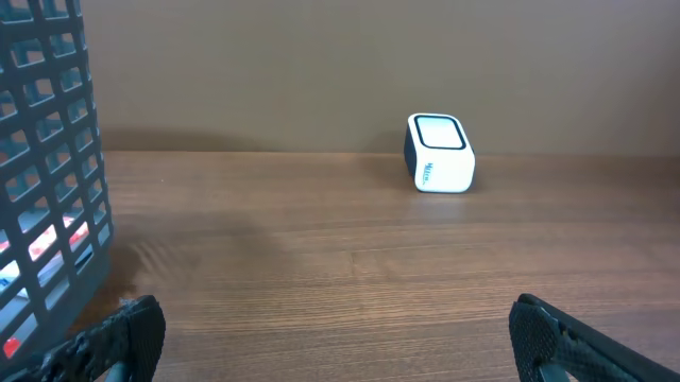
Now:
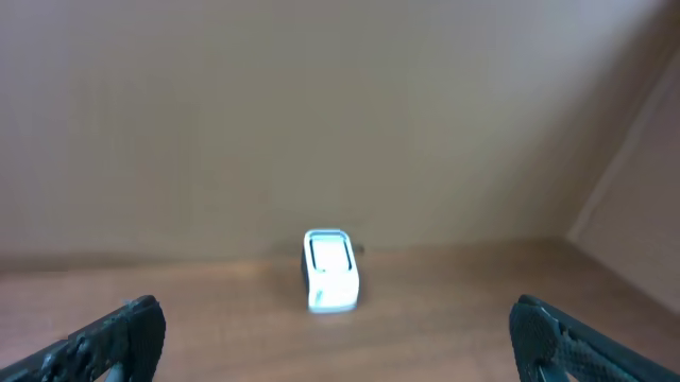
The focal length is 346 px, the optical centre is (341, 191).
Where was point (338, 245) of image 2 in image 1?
[448, 126]
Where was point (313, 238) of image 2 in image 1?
[419, 119]
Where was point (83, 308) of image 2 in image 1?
[192, 173]
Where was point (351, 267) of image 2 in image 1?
[464, 147]
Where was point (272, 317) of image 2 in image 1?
[375, 193]
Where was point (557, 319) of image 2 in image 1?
on the gripper
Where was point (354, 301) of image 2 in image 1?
[468, 183]
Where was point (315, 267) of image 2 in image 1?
[422, 144]
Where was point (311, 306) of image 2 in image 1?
[418, 183]
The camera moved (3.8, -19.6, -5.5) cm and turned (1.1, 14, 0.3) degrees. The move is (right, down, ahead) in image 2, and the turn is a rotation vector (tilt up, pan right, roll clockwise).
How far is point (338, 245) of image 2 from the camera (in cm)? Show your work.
Same point in image 1: (448, 126)
Lens distortion: small
With the camera's turn undone = (448, 126) rotated by (-1.1, -14, -0.3) degrees = (360, 135)
Shift in y = 135 − 245 = -110 px
Pixels from centre = 135 − 191 = -56 px
Depth = (focal length × move down − pixels from centre × move ahead) ÷ shift = (346 × (-19.6) − (-56) × (-5.5)) ÷ (-110) = (-6781.6 − 308) ÷ (-110) = -7089.6 ÷ (-110) = 64.5 cm
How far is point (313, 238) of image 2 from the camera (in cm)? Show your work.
Same point in image 1: (419, 119)
Lens distortion: small
With the camera's turn undone = (419, 119) rotated by (-1.1, -14, -0.3) degrees = (333, 127)
Shift in y = 127 − 238 = -111 px
Pixels from centre = 127 − 191 = -64 px
Depth = (focal length × move down − pixels from centre × move ahead) ÷ shift = (346 × (-19.6) − (-64) × (-5.5)) ÷ (-111) = (-6781.6 − 352) ÷ (-111) = -7133.6 ÷ (-111) = 64.3 cm
